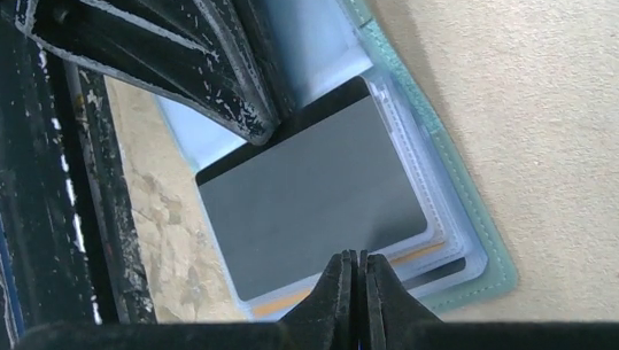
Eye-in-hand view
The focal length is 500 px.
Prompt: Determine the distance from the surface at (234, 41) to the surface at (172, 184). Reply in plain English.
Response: The actual distance between the surface at (234, 41) and the surface at (172, 184) is close to 4.0 inches.

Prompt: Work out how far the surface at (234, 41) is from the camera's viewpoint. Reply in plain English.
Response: Judging by eye, the surface at (234, 41) is 6.1 inches from the camera.

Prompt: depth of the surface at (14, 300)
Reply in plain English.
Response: In this image, the depth of the surface at (14, 300) is roughly 11.7 inches.

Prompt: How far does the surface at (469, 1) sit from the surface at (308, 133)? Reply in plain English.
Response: Measured in 3D, the distance from the surface at (308, 133) to the surface at (469, 1) is 2.8 inches.

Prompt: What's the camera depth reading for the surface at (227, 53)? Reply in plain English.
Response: In camera coordinates, the surface at (227, 53) has a depth of 6.1 inches.

